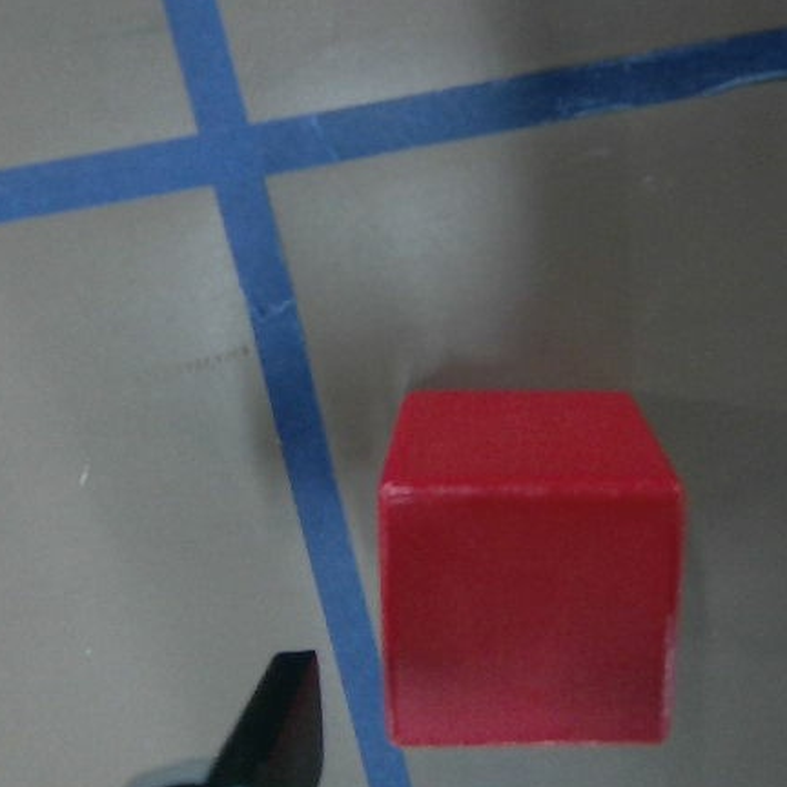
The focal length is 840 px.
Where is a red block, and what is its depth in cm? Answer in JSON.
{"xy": [531, 505], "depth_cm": 13.7}
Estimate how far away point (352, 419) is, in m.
0.183
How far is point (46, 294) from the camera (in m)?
0.173
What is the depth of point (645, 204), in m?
0.172
